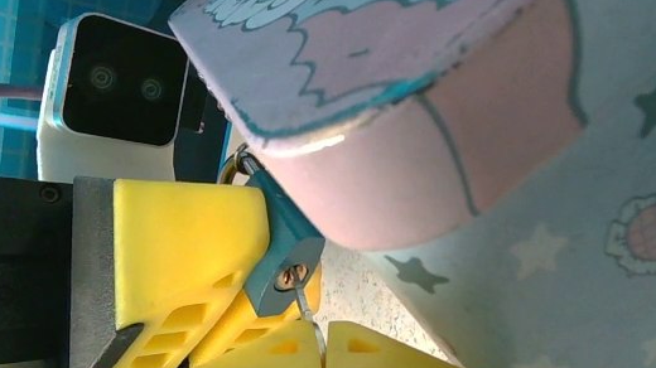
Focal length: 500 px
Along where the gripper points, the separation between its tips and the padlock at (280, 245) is two centimetres.
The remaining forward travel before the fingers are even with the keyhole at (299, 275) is two centimetres.
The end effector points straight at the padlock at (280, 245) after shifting one centimetre to the left and one centimetre up.
